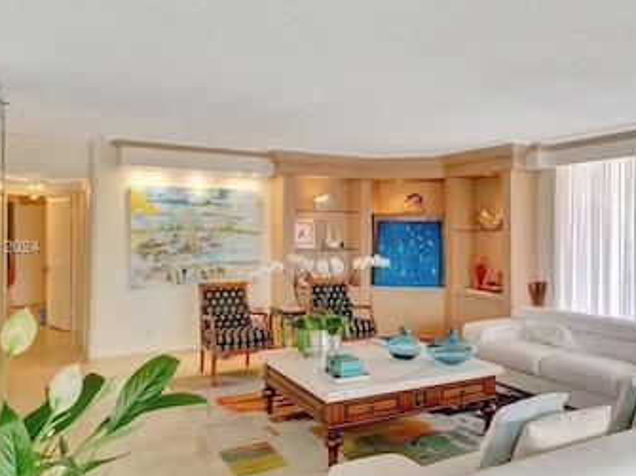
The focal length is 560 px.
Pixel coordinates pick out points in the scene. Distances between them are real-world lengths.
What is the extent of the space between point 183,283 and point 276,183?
1.70 m

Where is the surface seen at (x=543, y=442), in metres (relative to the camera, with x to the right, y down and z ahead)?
(0.83, 0.75, 1.95)

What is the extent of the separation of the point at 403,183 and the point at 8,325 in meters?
7.51

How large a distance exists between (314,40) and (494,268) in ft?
17.1

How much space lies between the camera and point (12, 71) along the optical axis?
3.98 metres

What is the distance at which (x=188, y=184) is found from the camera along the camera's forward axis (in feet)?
23.7

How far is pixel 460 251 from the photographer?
24.7 feet

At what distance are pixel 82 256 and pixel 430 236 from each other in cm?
439

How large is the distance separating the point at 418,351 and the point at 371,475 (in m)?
2.17

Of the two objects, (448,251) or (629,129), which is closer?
(629,129)

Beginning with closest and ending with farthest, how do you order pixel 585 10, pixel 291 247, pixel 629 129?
pixel 585 10 < pixel 629 129 < pixel 291 247

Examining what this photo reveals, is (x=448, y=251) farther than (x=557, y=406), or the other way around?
(x=448, y=251)

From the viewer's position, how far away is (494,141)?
6.17 m

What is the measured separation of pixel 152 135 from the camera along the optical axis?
21.0ft

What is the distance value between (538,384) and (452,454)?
1453 mm

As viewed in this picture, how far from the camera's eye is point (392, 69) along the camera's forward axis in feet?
11.6

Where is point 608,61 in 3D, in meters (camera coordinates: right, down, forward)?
(1.75, -1.06, 3.18)

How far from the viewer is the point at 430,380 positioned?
12.4ft

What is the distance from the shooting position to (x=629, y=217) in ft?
17.9

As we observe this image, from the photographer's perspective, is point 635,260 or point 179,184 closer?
point 635,260

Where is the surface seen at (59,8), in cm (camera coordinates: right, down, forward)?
(-117, -107, 288)

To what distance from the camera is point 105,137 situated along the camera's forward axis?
6.66 metres

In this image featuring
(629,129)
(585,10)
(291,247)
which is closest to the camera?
(585,10)
